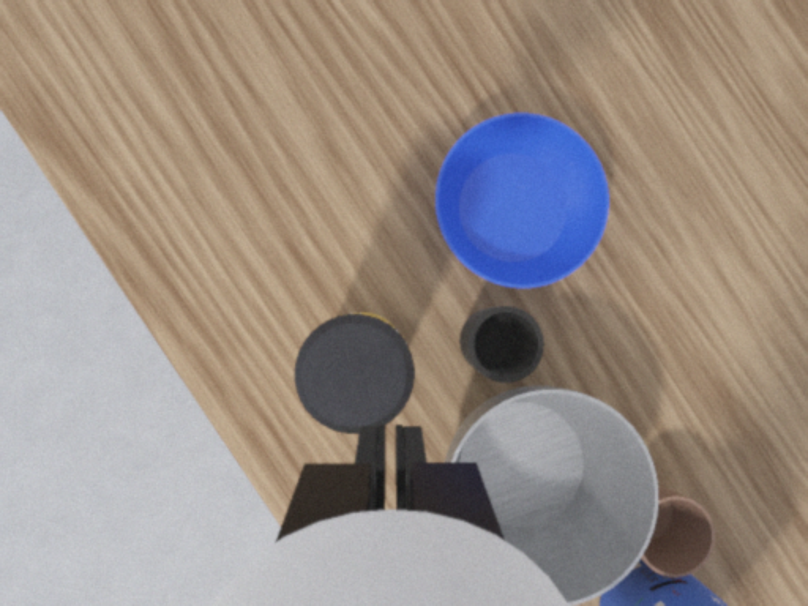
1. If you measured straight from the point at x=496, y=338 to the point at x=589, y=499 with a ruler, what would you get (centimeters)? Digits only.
12.6
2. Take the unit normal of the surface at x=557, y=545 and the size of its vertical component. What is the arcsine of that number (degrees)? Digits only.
22
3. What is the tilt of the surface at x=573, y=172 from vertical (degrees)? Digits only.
39
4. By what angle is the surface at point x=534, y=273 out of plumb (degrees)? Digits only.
35
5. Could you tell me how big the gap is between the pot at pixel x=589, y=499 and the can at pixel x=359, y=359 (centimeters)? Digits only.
4.7
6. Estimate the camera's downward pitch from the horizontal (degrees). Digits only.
87
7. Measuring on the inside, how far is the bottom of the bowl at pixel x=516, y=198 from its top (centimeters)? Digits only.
2.4
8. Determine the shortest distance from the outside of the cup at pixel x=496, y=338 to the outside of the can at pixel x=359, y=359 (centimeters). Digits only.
3.9
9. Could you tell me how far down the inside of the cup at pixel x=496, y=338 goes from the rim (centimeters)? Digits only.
3.5
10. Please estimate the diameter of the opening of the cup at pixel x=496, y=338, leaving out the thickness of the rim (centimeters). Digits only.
4.0
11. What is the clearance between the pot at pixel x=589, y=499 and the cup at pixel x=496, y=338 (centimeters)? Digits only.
0.4
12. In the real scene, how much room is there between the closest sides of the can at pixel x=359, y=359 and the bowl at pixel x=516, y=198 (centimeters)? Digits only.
6.0
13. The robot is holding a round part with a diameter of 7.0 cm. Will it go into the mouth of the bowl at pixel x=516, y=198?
yes
